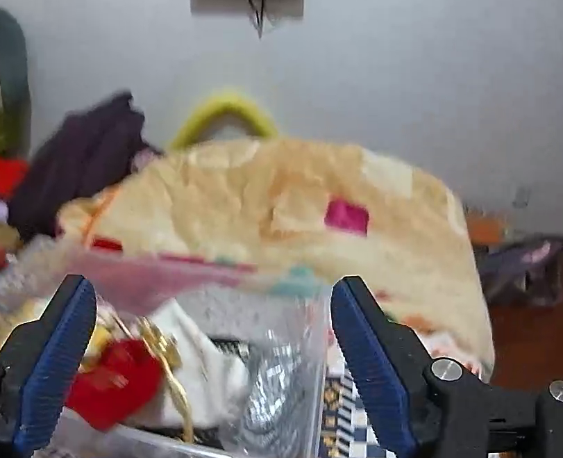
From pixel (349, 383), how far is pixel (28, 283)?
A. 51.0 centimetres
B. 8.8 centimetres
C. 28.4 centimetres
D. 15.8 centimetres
C.
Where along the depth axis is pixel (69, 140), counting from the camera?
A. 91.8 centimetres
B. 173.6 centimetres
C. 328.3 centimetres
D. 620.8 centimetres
A.
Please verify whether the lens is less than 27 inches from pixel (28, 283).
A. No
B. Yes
B.
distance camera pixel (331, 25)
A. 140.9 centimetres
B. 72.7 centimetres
A.
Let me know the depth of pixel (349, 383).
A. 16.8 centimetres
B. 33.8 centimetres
B.
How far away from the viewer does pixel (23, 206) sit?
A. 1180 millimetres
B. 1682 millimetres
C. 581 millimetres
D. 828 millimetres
D.
